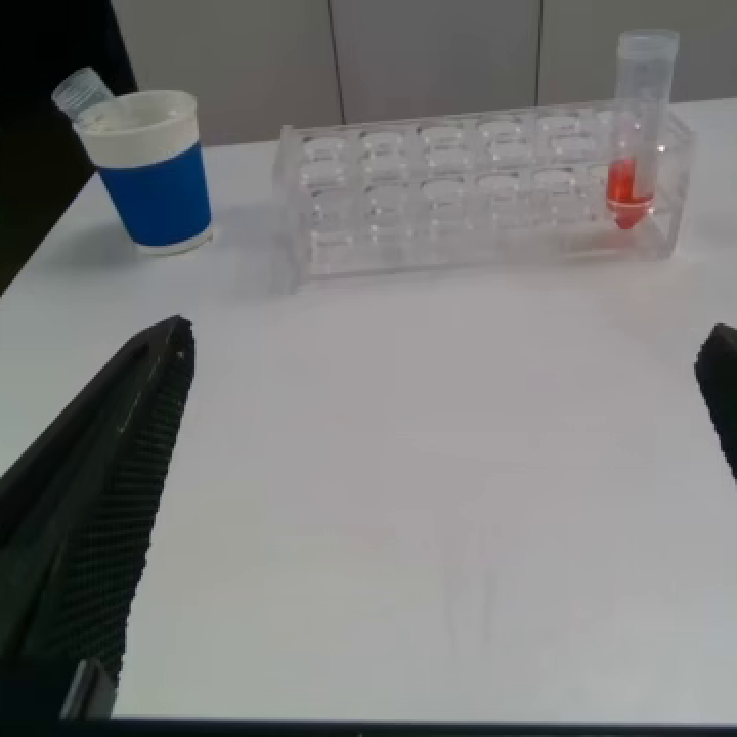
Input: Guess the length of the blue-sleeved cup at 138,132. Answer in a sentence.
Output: The maximum extent of the blue-sleeved cup at 138,132 is roughly 10.9cm.
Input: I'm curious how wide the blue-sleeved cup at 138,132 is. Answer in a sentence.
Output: The blue-sleeved cup at 138,132 has a width of 6.3cm.
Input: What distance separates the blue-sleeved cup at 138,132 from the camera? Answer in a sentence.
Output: The blue-sleeved cup at 138,132 is at a depth of 39.9cm.
